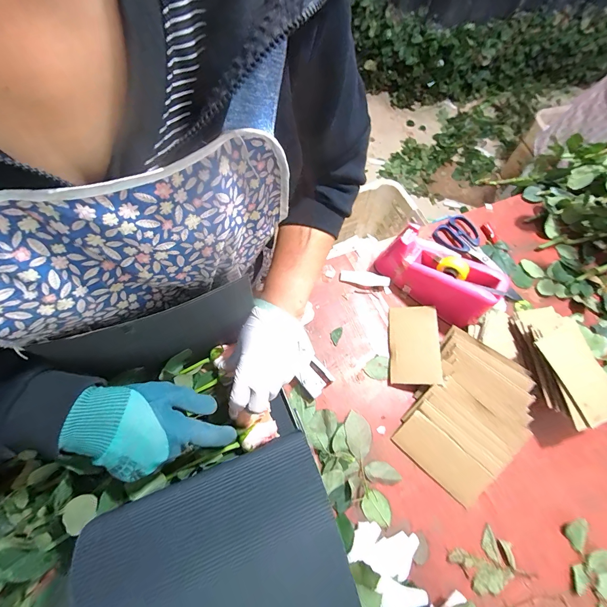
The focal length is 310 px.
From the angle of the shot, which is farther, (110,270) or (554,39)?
(554,39)

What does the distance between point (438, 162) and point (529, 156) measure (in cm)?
44.5

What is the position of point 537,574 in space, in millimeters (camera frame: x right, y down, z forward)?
(322, 373, 424)

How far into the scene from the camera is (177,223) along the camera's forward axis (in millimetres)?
231

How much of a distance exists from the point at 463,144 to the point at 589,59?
751 millimetres

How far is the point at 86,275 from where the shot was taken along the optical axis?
0.780 ft

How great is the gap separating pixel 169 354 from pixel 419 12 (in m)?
2.16

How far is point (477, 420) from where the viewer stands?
0.47m

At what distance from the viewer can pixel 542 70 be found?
1867mm

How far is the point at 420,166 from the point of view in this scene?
1750 mm

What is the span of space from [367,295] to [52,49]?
0.51m

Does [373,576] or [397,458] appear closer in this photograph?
[373,576]

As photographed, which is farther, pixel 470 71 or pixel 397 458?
pixel 470 71

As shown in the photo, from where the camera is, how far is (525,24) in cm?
165.3

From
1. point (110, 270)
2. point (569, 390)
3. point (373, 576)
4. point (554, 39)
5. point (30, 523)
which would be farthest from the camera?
point (554, 39)

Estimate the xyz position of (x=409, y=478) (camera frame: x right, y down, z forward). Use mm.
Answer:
(161, 265, 466)

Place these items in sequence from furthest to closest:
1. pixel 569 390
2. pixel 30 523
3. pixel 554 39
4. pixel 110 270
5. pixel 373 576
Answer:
pixel 554 39 > pixel 569 390 > pixel 30 523 > pixel 373 576 > pixel 110 270

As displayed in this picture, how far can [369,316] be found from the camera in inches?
22.38

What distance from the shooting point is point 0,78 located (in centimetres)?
14.4

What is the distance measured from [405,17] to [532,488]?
218.0 centimetres

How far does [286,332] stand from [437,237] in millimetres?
424

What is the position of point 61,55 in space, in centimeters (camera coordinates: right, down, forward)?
(-11.8, -12.0, 15.0)

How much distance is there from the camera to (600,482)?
475 mm
